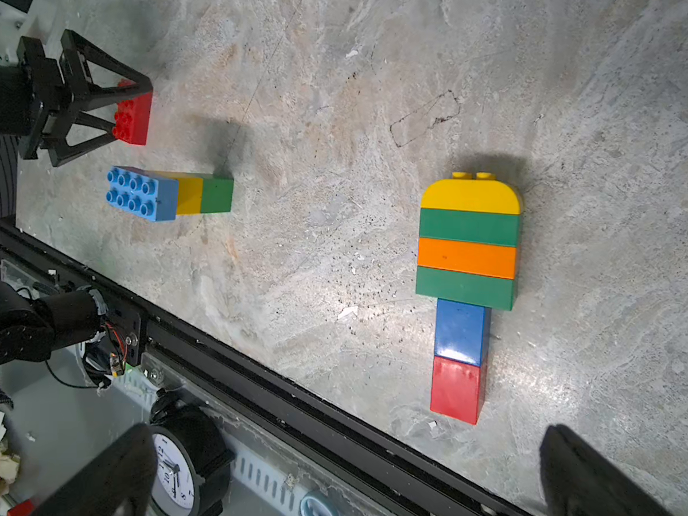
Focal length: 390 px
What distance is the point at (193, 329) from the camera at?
0.447 metres.
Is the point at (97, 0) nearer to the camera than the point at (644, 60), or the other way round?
The point at (644, 60).
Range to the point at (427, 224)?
0.267 metres.
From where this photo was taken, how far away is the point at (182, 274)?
0.445 metres.
